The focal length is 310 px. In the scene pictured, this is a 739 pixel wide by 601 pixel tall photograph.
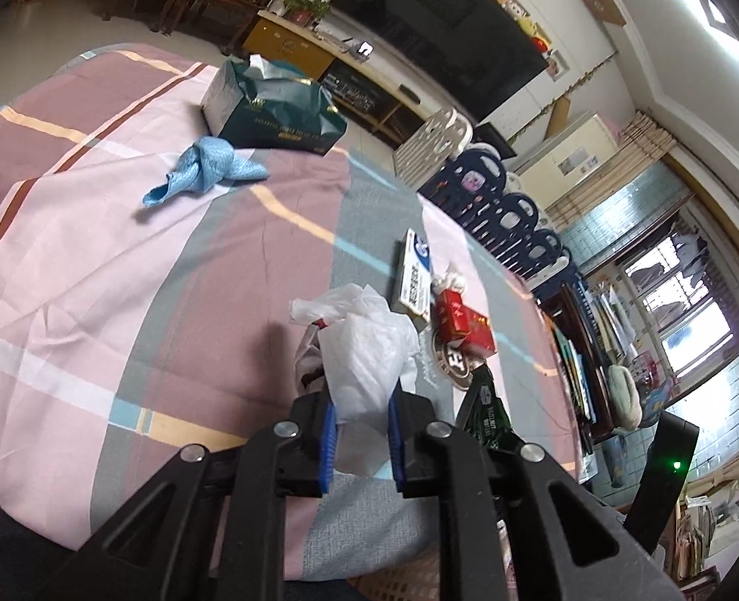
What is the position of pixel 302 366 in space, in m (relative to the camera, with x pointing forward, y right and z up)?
(0.131, -0.029, -0.029)

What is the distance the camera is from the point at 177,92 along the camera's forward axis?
0.249 meters

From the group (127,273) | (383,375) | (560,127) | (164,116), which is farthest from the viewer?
(560,127)

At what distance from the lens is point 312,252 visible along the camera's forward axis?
271 millimetres

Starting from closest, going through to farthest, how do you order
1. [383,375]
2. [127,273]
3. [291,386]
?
1. [383,375]
2. [127,273]
3. [291,386]

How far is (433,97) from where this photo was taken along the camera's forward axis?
219.3 centimetres

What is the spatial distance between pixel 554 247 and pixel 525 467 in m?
2.220

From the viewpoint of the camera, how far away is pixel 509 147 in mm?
2403

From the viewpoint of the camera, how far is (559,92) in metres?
1.987

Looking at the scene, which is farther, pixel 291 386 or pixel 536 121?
pixel 536 121

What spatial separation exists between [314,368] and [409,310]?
176 millimetres

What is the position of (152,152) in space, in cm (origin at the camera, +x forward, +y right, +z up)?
(19.5, -19.0, 13.0)

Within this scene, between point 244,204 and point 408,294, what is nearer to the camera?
point 244,204

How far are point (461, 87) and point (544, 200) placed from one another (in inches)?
51.58

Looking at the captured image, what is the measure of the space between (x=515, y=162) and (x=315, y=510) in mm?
3248

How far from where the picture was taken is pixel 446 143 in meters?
1.537

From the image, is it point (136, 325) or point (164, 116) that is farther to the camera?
point (164, 116)

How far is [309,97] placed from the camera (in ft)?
0.950

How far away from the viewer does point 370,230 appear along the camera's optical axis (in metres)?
0.358

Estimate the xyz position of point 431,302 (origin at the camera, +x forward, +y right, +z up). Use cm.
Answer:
(36.5, 7.4, -0.3)

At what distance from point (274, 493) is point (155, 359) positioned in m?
0.128

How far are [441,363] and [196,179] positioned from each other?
11.47 inches

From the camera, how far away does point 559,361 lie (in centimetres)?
59.5
